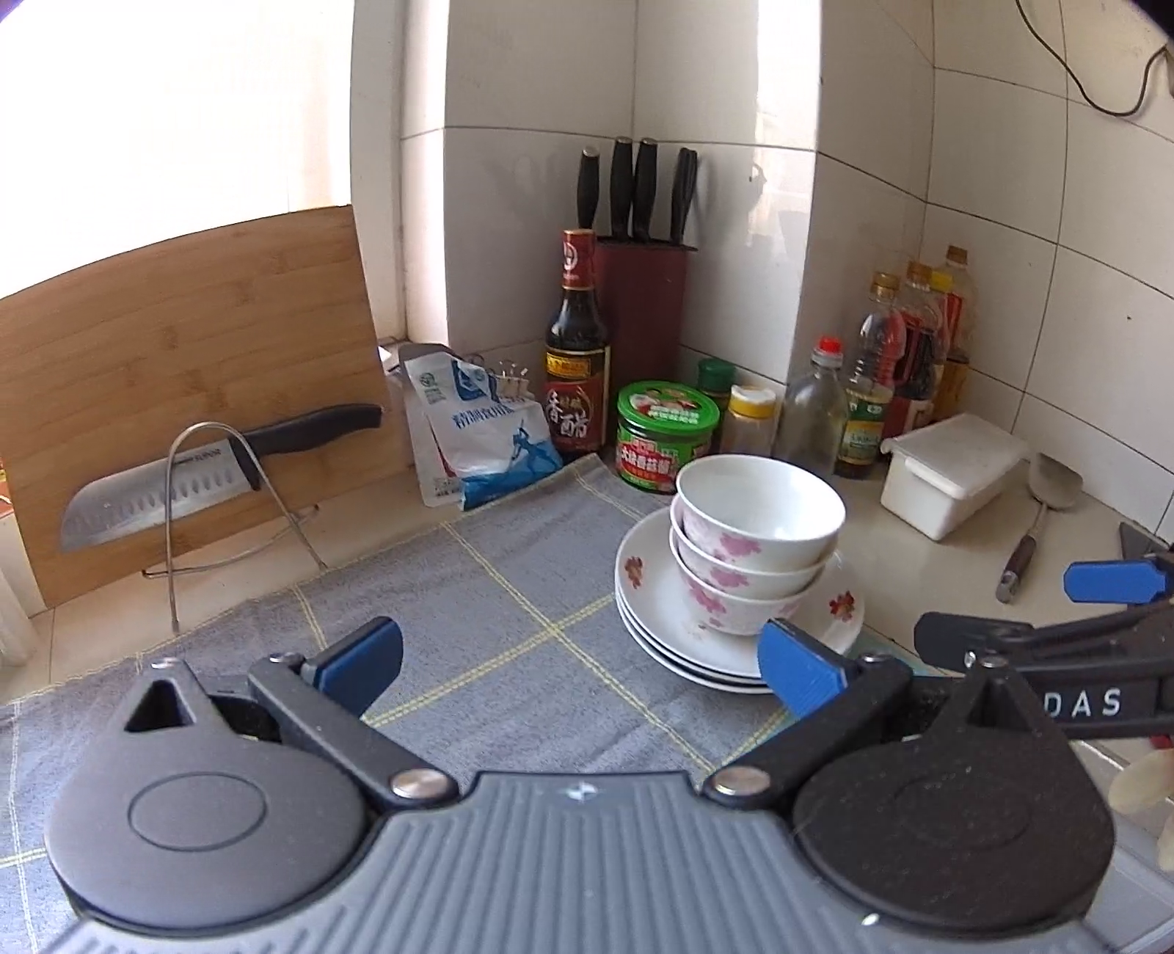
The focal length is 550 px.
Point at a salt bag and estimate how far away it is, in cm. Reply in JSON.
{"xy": [495, 442], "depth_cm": 50.7}
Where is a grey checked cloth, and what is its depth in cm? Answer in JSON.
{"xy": [523, 671], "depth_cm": 34.9}
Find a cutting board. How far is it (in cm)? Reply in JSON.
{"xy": [246, 326], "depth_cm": 36.4}
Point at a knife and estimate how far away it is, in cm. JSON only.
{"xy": [119, 505], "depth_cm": 30.3}
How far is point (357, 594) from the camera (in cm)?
40.0
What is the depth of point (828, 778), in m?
0.057
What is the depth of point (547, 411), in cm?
56.3
